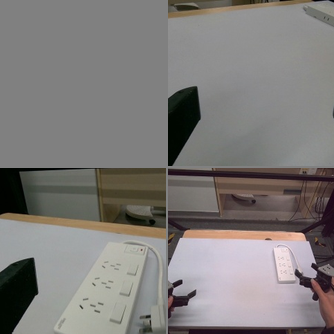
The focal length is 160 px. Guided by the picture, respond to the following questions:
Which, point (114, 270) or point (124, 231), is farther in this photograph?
point (124, 231)

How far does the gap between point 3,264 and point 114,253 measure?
24.9cm

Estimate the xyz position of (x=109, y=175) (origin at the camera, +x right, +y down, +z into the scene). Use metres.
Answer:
(0.232, -0.652, 1.395)

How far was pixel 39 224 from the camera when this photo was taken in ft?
1.792

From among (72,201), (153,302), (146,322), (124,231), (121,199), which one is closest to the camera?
(146,322)

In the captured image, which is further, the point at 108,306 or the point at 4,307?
the point at 108,306

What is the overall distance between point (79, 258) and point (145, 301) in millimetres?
166

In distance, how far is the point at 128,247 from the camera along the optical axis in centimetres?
32.4

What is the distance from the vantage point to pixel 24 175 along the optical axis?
5.507ft

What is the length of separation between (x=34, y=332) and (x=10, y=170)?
1459mm

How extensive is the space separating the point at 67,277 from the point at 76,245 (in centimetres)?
11.5

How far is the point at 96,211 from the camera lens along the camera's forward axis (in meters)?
1.598

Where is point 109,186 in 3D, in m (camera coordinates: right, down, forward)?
(0.240, -0.579, 1.441)

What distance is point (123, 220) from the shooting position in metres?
1.918

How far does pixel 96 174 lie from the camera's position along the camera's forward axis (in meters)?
1.410

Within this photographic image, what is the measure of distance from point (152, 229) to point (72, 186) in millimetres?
1249

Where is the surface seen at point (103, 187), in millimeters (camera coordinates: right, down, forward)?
(190, -581, 1468)

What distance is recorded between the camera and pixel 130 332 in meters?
0.206

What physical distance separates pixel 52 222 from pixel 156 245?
376mm

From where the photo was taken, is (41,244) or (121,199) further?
(121,199)

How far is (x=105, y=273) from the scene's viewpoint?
10.63 inches

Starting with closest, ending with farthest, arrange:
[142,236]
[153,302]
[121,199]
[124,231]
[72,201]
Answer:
[153,302] → [142,236] → [124,231] → [121,199] → [72,201]

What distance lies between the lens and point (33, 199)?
1790 mm
